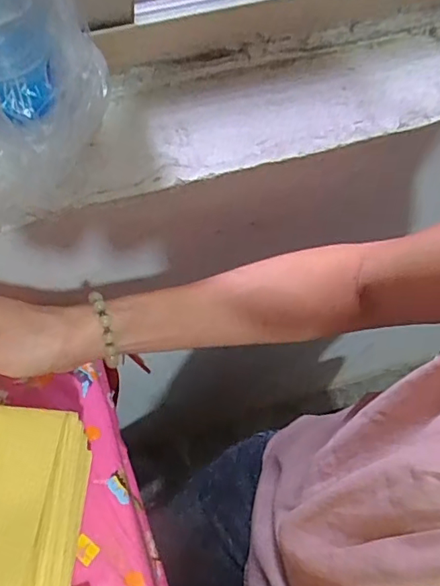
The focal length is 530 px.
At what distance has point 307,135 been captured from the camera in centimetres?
46.9

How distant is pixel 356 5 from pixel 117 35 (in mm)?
202

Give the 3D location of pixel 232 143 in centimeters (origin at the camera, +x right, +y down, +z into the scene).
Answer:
(0.7, -12.2, 45.5)

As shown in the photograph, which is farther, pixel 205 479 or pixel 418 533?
pixel 205 479

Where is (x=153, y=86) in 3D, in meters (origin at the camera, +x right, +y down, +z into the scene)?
(-0.059, -0.174, 0.462)

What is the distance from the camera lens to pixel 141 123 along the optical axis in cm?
45.6

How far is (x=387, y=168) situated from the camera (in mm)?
532

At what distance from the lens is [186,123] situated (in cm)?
45.8

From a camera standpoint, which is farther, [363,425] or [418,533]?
[363,425]

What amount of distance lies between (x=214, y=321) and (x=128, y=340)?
6.6 cm

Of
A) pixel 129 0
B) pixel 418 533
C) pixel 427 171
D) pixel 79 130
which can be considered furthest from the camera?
pixel 427 171

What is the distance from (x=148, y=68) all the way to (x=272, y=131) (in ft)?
0.38

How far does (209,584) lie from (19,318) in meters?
0.42

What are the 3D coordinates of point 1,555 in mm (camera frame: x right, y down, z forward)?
(-122, 147, 271)

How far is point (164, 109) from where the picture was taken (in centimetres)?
46.2

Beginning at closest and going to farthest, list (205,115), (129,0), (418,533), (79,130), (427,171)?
(418,533) → (79,130) → (129,0) → (205,115) → (427,171)

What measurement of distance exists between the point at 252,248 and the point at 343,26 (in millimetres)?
204

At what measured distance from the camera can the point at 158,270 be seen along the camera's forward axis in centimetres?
53.5

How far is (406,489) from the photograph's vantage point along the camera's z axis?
0.26m

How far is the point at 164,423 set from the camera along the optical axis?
122.0 cm

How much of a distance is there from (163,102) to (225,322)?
0.21 m

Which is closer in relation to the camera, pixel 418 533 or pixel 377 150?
pixel 418 533

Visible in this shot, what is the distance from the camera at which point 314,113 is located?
0.48 meters
